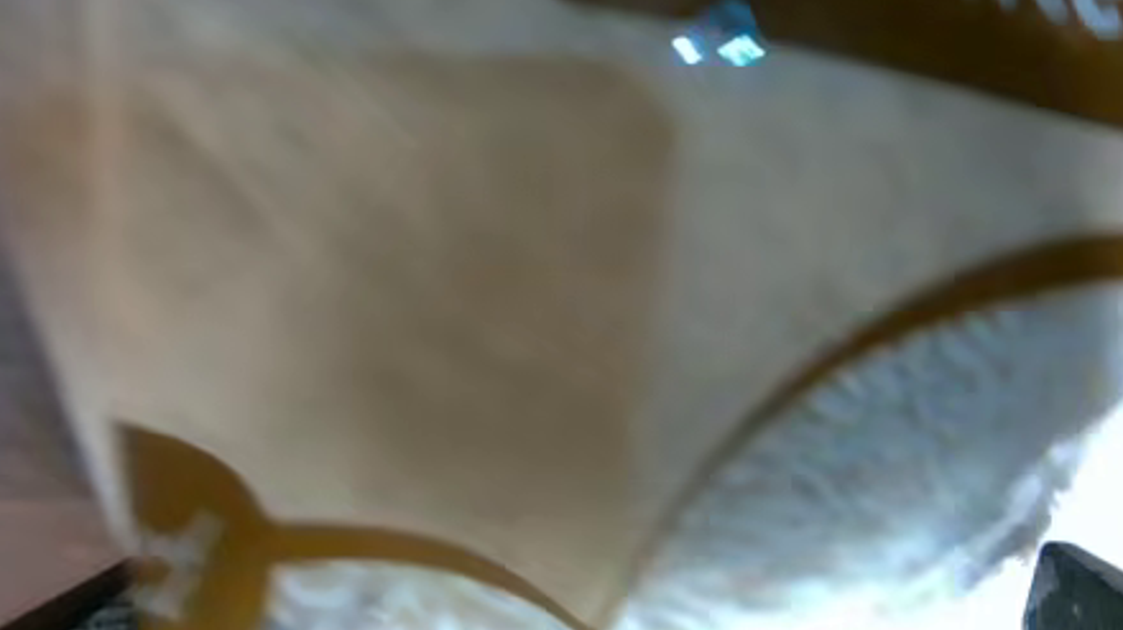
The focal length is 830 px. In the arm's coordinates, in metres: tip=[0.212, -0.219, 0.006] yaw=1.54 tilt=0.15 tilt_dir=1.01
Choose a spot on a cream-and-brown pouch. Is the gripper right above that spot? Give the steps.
Cream-and-brown pouch: pixel (453, 256)
Where the gripper would land: (608, 516)
Offset right in the picture: about -0.016 m
Offset up in the picture: about 0.035 m
Picture right, in the arm's axes = (cos(yaw), sin(yaw)) = (cos(1.54), sin(1.54)) = (0.031, 1.000)
Picture up, in the arm's axes = (-sin(yaw), cos(yaw)) = (-1.000, 0.031)
Move = offset right * picture right + offset up * picture up = -0.016 * (0.031, 1.000) + 0.035 * (-1.000, 0.031) = (-0.035, -0.015) m
Goal = tip + move = (0.212, -0.219) + (-0.035, -0.015) = (0.177, -0.234) m
Length of the move = sqrt((-0.035)^2 + (-0.015)^2) = 0.038 m
Lined up (within 0.02 m)? 0.038 >= 0.02, so no
